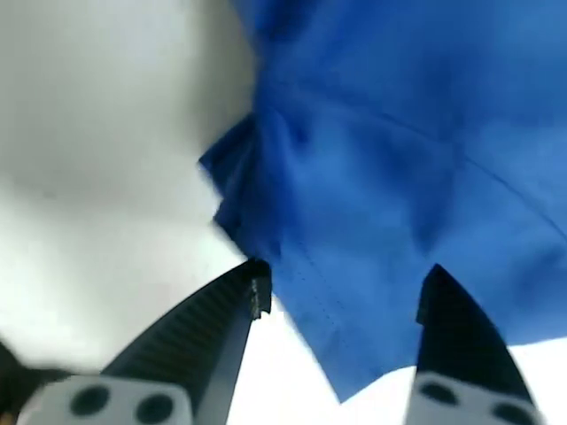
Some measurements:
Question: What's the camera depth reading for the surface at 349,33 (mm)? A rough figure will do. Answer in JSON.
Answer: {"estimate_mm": 109}

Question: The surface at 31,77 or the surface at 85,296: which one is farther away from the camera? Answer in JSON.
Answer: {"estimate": "surface at 85,296"}

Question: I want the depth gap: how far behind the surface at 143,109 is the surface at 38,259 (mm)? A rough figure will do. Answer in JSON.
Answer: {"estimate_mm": 35}

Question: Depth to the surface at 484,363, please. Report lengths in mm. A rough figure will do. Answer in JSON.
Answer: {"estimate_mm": 84}

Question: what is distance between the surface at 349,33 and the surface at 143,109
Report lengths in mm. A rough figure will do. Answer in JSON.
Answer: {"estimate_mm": 64}

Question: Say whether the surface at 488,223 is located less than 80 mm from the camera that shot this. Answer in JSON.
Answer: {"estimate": false}

